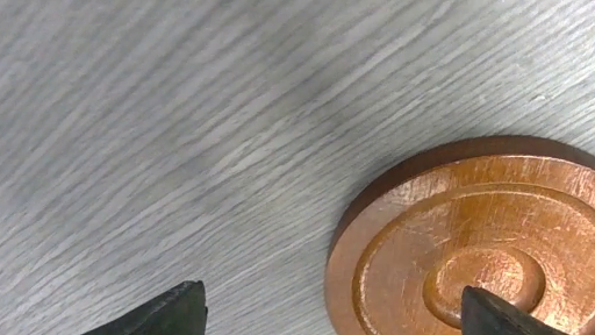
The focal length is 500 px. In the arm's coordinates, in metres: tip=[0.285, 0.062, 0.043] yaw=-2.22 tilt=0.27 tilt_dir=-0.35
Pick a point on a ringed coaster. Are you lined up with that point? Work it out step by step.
Ringed coaster: at (502, 213)
Going straight down, the gripper lands at: (337, 255)
Offset right in the image ≈ 0.050 m
Offset up in the image ≈ 0.019 m
Image right, in the arm's axes = (cos(yaw), sin(yaw)) = (cos(-2.22), sin(-2.22)) = (-0.605, -0.797)
Image up, in the arm's axes = (-sin(yaw), cos(yaw)) = (0.797, -0.605)
Move = offset right * image right + offset up * image up = 0.050 * (-0.605, -0.797) + 0.019 * (0.797, -0.605) = (-0.015, -0.051) m
Goal = tip + move = (0.285, 0.062) + (-0.015, -0.051) = (0.270, 0.011) m
Distance to move = sqrt((-0.015)^2 + (-0.051)^2) = 0.053 m
Lined up (within 0.02 m)? 0.053 >= 0.02, so no
